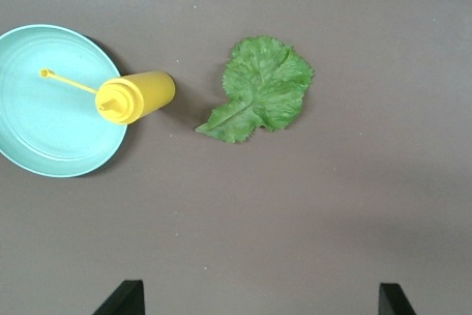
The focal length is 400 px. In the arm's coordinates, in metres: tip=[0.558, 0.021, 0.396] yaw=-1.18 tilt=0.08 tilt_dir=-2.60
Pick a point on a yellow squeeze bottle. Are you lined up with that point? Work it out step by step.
Yellow squeeze bottle: at (136, 96)
Where the gripper would land: (276, 131)
Gap right in the image ~ -0.139 m
Gap up in the image ~ 0.062 m
Image right, in the arm's axes = (cos(yaw), sin(yaw)) = (cos(-1.18), sin(-1.18)) = (0.381, -0.925)
Image up, in the arm's axes = (-sin(yaw), cos(yaw)) = (0.925, 0.381)
Move = gap right * image right + gap up * image up = -0.139 * (0.381, -0.925) + 0.062 * (0.925, 0.381) = (0.004, 0.152) m
New position = tip + move = (0.558, 0.021) + (0.004, 0.152) = (0.562, 0.173) m
Length of the move = sqrt(0.004**2 + 0.152**2) = 0.152 m
Lined up (within 0.02 m)? 0.152 >= 0.02, so no
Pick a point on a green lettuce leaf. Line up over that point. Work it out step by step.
Green lettuce leaf: at (260, 90)
Where the gripper would land: (276, 131)
Gap right in the image ~ -0.021 m
Gap up in the image ~ 0.057 m
Image right, in the arm's axes = (cos(yaw), sin(yaw)) = (cos(-1.18), sin(-1.18)) = (0.381, -0.925)
Image up, in the arm's axes = (-sin(yaw), cos(yaw)) = (0.925, 0.381)
Move = gap right * image right + gap up * image up = -0.021 * (0.381, -0.925) + 0.057 * (0.925, 0.381) = (0.045, 0.041) m
New position = tip + move = (0.558, 0.021) + (0.045, 0.041) = (0.603, 0.062) m
Length of the move = sqrt(0.045**2 + 0.041**2) = 0.061 m
Lined up already (within 0.02 m)? 0.061 >= 0.02, so no
